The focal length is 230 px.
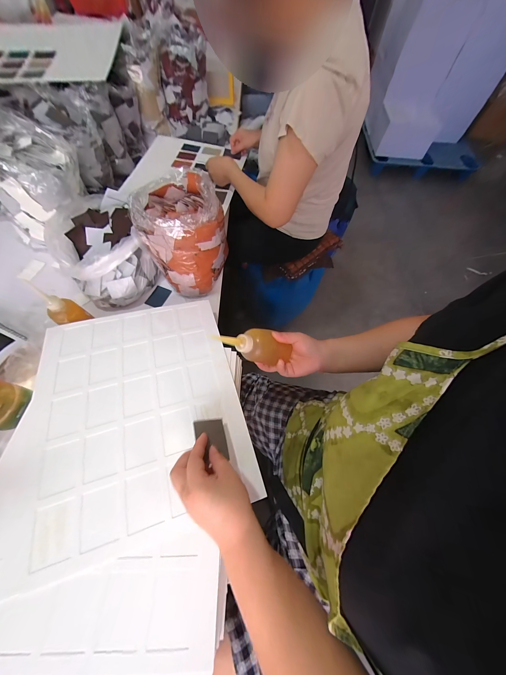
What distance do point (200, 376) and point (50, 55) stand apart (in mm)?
1211

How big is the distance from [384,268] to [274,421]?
5.620ft

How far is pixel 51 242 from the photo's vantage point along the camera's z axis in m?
0.527

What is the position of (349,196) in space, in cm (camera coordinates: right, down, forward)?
(47.2, -69.0, 112.6)

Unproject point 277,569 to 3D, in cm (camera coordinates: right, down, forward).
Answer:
(2.7, 25.4, 25.1)

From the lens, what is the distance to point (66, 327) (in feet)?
1.644

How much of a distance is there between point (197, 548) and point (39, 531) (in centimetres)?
21.8

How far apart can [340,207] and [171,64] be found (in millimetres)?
886

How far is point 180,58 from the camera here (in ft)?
2.850

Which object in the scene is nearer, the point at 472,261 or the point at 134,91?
the point at 134,91

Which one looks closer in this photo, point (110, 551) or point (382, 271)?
point (110, 551)

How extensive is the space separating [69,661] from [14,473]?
9.44 inches

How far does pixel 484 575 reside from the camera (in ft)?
0.460

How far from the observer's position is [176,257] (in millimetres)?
529

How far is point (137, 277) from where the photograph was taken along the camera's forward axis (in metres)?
0.576

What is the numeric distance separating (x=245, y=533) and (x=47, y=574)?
0.269 metres

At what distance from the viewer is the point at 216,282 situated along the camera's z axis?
0.659 metres

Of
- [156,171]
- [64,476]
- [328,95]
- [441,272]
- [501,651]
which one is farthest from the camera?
[441,272]

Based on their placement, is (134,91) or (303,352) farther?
(134,91)

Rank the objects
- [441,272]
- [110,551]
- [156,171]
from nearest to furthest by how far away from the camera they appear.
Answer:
[110,551] → [156,171] → [441,272]

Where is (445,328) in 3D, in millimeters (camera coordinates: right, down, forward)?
(1256, -56, 1501)

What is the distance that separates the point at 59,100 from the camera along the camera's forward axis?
0.670 meters

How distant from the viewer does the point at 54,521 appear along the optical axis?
32.1 cm
